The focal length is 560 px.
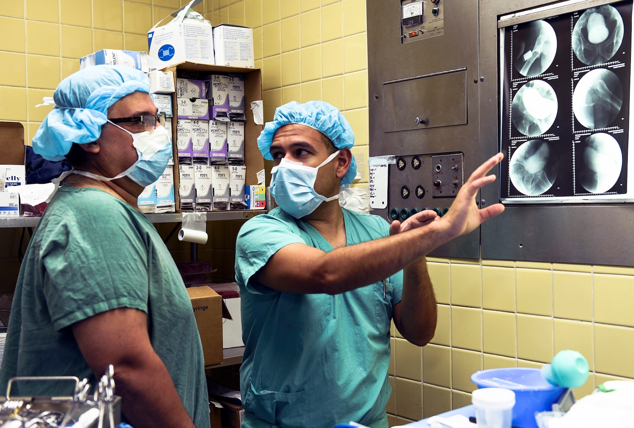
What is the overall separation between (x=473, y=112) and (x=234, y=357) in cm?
156

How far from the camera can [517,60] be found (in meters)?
1.97

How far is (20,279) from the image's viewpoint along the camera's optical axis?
1272 mm

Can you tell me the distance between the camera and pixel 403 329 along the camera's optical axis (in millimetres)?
1796

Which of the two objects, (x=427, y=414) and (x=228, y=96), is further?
(x=228, y=96)

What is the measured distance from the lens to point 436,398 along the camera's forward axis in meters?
2.23

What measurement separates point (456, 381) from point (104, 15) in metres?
2.60

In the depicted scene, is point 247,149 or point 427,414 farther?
point 247,149

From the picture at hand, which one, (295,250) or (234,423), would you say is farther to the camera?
(234,423)

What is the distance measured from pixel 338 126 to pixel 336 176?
16 centimetres

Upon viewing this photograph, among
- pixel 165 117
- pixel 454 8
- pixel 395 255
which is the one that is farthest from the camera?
pixel 165 117

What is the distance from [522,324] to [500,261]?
231 millimetres

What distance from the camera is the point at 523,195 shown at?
76.9 inches

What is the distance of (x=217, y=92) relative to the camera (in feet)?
9.05

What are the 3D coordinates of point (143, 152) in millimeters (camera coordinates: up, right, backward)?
(156, -440, -1434)

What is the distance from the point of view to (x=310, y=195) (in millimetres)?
1684

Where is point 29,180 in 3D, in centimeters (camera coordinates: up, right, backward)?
(15, -123, -242)

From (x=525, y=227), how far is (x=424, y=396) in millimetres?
814

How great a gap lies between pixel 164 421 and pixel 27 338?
0.35 meters

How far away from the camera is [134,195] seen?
1.46 metres

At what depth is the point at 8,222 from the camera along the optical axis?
7.28 ft

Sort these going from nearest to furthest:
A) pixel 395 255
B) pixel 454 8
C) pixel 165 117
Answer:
pixel 395 255
pixel 454 8
pixel 165 117

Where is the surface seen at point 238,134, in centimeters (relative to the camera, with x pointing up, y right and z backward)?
(40, -39, -285)
